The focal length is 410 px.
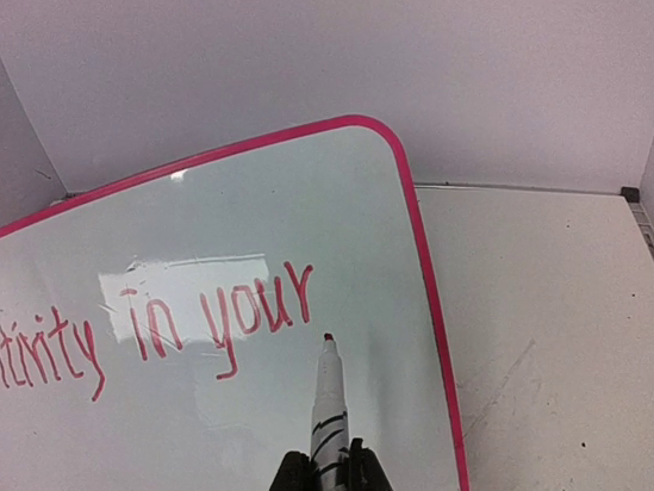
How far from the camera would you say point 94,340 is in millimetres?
199

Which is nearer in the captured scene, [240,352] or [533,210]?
[240,352]

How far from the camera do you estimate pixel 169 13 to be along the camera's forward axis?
51.6 centimetres

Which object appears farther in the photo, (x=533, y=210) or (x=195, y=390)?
(x=533, y=210)

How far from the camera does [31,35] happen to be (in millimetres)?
576

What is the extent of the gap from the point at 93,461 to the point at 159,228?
6.11 inches

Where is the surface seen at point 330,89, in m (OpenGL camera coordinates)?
(0.005, 0.219, -0.552)

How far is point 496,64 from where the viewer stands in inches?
18.21

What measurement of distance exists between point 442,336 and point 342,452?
0.439 feet

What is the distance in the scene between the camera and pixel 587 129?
47.6 cm

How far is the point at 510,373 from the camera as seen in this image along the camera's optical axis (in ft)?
1.100

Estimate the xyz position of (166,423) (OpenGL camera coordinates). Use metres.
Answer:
(-0.091, -0.099, -0.204)

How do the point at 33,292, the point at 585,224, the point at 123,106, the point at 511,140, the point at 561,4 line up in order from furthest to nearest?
the point at 123,106 > the point at 511,140 > the point at 585,224 > the point at 561,4 > the point at 33,292

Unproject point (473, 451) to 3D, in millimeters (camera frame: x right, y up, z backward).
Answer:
(119, -166, -289)

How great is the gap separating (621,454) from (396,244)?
276 millimetres

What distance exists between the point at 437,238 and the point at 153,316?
0.366m

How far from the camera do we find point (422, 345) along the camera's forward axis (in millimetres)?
208

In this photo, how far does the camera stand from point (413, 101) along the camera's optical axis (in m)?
0.532

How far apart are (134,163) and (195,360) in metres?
0.662

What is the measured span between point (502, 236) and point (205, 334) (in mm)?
387

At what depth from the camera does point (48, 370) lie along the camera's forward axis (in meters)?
0.198

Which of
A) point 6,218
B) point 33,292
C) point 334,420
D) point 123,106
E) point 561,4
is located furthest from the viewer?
point 6,218

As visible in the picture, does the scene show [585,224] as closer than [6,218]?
Yes
